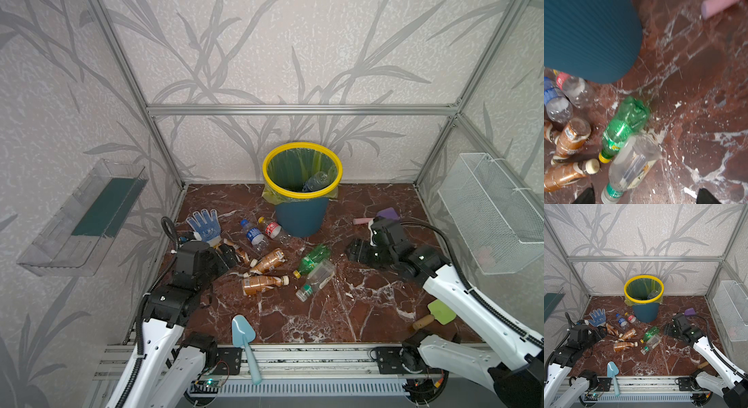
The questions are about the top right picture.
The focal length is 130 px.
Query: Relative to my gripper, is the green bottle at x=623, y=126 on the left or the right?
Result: left
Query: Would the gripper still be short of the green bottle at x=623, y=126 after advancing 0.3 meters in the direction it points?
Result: no
